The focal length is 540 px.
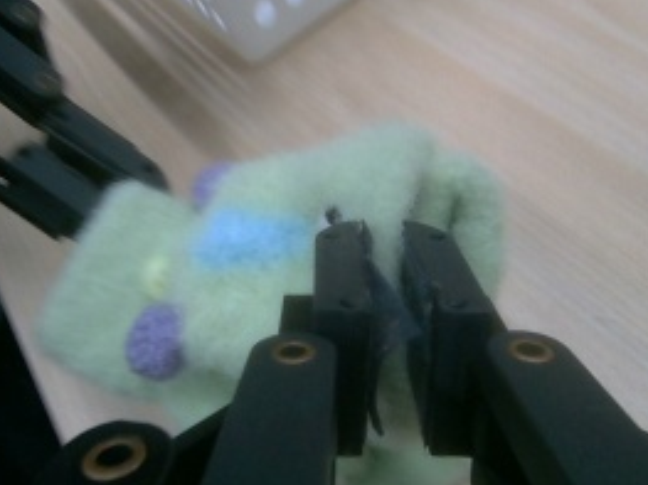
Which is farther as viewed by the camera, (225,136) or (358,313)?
(225,136)

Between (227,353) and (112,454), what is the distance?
3.6cm

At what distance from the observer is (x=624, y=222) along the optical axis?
15.6 cm

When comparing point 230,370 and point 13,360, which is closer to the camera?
point 230,370

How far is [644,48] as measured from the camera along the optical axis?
0.183 metres

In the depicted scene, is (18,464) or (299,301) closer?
(299,301)

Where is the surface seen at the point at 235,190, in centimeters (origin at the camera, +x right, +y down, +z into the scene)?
(-2.0, -1.1, 11.8)

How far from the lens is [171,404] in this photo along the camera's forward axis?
0.365 ft

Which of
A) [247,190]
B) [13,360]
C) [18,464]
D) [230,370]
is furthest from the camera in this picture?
[13,360]

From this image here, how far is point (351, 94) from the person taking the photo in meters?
0.207

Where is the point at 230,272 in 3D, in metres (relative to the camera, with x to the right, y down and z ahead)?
(-0.017, 0.005, 0.100)

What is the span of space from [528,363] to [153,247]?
0.296ft

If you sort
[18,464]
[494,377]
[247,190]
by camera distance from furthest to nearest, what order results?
[18,464] > [247,190] > [494,377]

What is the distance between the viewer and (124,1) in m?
0.277

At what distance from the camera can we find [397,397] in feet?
0.292

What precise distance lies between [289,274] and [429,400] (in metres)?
0.034

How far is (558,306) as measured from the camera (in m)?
0.150

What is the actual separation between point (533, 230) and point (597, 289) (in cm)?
2.5

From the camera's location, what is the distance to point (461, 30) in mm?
208

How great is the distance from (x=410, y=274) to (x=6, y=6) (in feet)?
0.475

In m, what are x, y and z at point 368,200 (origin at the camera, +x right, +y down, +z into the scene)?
(0.009, -0.008, 0.104)

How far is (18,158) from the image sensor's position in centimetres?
14.0

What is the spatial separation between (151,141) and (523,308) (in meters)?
0.159
